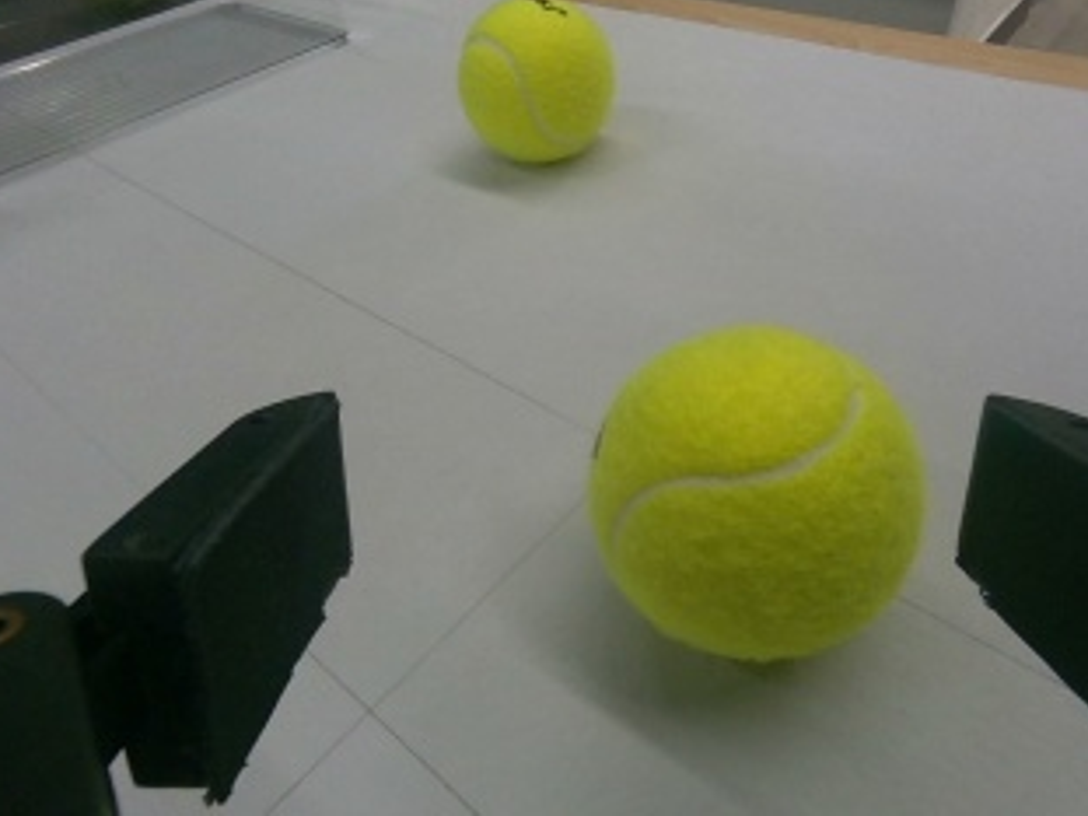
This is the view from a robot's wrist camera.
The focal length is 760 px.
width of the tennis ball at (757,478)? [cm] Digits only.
6.0
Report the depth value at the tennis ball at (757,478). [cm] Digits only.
12.8
